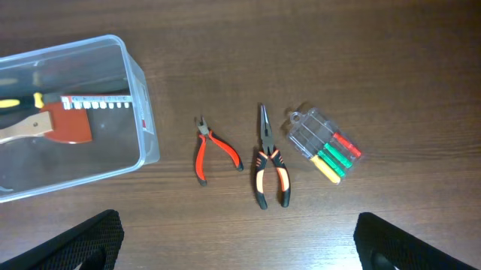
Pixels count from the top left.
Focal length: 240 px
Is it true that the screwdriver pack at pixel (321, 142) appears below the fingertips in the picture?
No.

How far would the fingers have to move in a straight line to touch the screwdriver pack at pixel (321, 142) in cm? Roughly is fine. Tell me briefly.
That's about 34 cm.

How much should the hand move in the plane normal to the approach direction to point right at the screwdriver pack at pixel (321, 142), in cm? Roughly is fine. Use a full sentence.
It's 13 cm right and 11 cm down in the gripper's frame.

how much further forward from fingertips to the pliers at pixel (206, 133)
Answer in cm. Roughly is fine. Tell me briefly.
About 30 cm.

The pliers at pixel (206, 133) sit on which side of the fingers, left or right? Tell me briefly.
Easy: left.

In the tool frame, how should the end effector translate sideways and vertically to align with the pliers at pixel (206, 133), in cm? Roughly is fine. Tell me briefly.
Move 6 cm left and 10 cm down.

